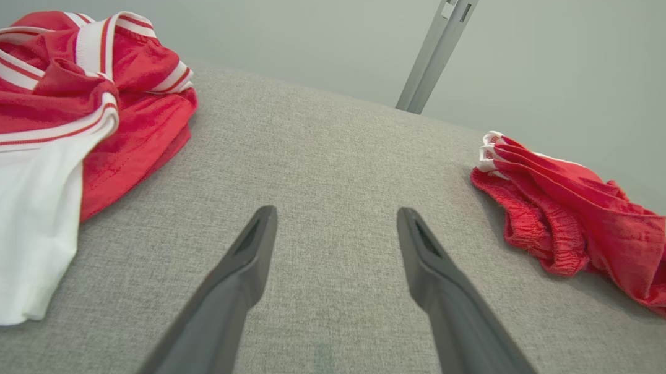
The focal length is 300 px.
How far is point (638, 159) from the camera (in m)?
0.849
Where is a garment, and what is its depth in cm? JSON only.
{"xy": [69, 90], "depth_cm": 17.4}
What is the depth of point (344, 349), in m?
0.157
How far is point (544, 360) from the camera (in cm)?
18.1
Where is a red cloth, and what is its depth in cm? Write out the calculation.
Pixel: (575, 223)
Endpoints: (570, 275), (607, 182)
Size in pixels = sqrt((607 - 570)^2 + (275 - 182)^2) = 100 px
Physical size ≈ 7.4 cm
Distance from the camera = focal length * physical size / size in pixels = 300 * 7.4 / 100 = 22.2 cm
